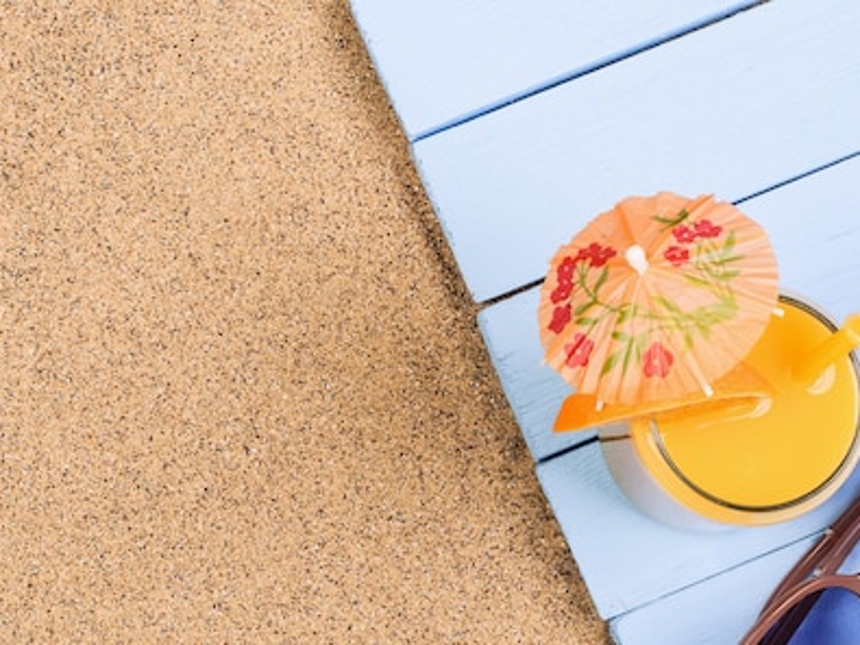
distance camera to the cocktail umbrella	564 mm
the cocktail umbrella span across	76 mm
line length the cocktail umbrella at (658, 301) to the sunglasses at (850, 576)	147 mm
